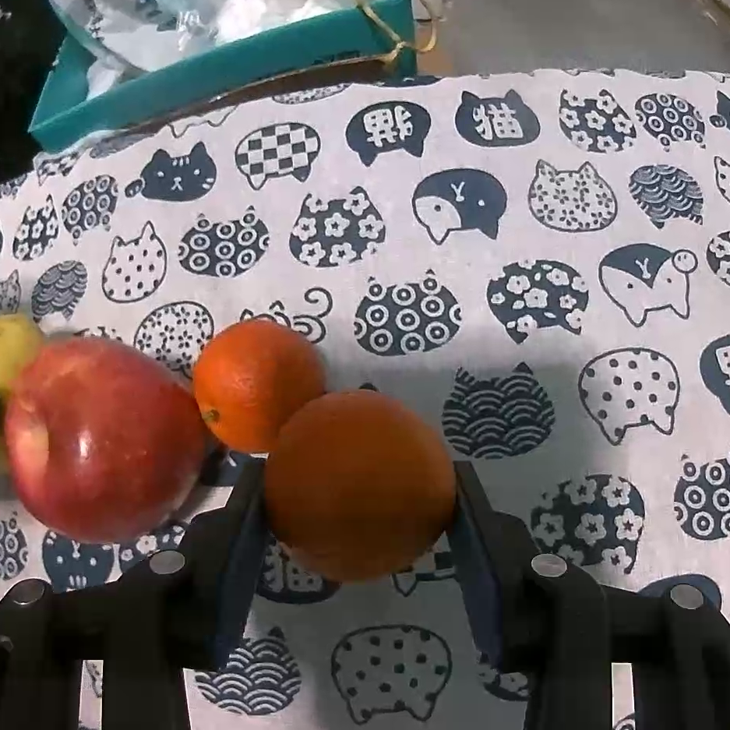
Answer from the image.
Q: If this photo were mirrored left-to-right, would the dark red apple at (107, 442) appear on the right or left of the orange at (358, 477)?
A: right
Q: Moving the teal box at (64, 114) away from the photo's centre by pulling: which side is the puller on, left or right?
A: left
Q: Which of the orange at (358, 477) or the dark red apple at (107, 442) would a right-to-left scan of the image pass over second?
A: the dark red apple
